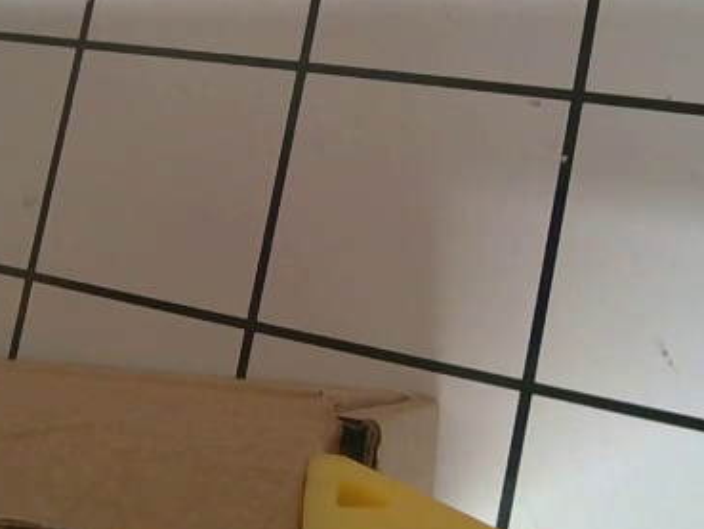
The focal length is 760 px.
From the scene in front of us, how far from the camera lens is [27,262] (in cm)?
30.3

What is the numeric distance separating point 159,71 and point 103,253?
0.077 meters

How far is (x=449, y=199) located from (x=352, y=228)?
3.6 centimetres

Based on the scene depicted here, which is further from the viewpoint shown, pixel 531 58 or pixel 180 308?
pixel 180 308

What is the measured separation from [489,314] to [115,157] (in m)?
0.159

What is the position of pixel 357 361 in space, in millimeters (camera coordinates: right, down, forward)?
(2, 34, 272)

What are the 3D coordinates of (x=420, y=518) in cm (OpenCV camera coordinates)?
(0.7, 2.5, 7.7)

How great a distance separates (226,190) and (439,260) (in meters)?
0.086

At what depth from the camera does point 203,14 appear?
0.295 m

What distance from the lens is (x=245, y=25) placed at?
0.954 ft

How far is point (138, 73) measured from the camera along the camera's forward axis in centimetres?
29.9

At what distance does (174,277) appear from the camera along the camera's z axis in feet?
0.948

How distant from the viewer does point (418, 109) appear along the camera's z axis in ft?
0.900

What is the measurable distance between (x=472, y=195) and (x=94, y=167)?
0.152 meters

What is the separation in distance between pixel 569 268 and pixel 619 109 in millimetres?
56

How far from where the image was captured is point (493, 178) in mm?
267

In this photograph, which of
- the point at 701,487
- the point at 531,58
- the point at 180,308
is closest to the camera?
the point at 701,487

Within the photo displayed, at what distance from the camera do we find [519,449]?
0.849 ft

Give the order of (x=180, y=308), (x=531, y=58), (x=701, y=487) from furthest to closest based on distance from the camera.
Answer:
(x=180, y=308) > (x=531, y=58) > (x=701, y=487)

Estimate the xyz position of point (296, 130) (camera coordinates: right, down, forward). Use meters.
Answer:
(-0.021, -0.051, 0.283)

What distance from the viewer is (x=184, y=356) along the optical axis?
0.285 metres

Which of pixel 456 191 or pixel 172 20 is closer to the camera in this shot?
pixel 456 191

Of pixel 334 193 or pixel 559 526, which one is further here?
pixel 334 193
